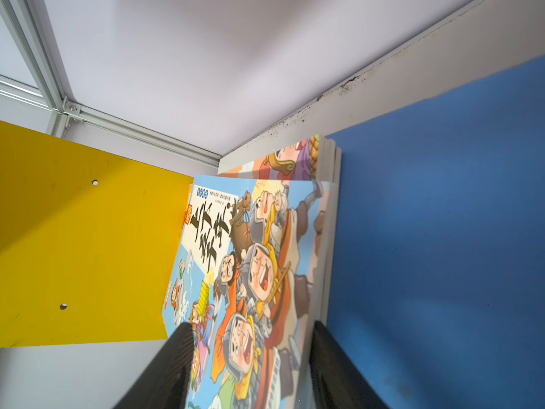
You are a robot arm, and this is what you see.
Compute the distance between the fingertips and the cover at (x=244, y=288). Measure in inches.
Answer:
2.0
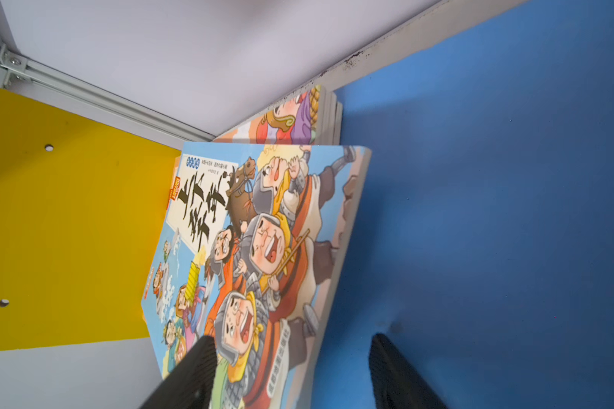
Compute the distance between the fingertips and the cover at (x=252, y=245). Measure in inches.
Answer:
2.0
